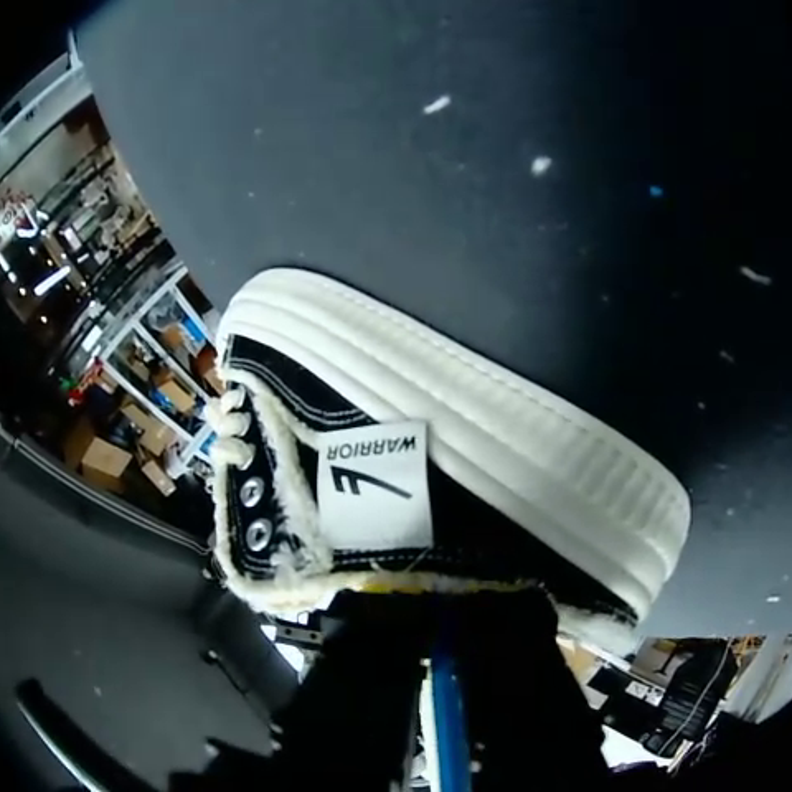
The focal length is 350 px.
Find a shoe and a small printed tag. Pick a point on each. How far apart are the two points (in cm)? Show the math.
Shoe: at (550, 502), depth ≈ 8.3 cm
Small printed tag: at (373, 499), depth ≈ 9.2 cm
Gap across the image ≈ 4.6 cm
Depth gap = 9.2 - 8.3 = 0.9 cm
Distance = sqrt(gap across the image^2 + depth gap^2) = sqrt(4.6^2 + 0.9^2) = 4.7 cm
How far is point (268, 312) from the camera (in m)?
0.131
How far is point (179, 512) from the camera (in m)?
3.133
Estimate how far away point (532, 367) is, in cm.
9.1
